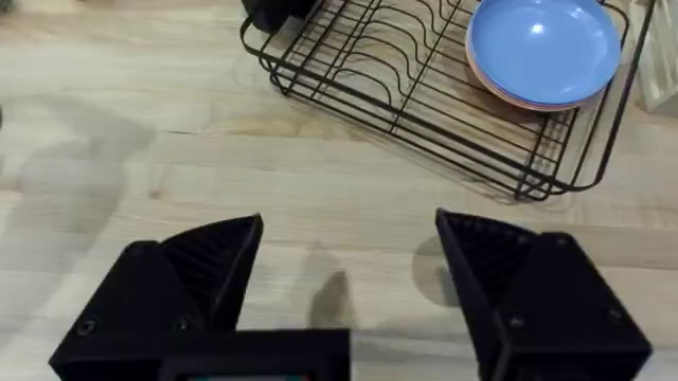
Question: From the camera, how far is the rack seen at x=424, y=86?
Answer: around 50.7 cm

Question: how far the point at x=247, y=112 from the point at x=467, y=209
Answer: around 29.8 cm

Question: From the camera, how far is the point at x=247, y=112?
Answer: around 50.0 cm

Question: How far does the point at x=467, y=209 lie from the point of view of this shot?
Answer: around 45.0 cm

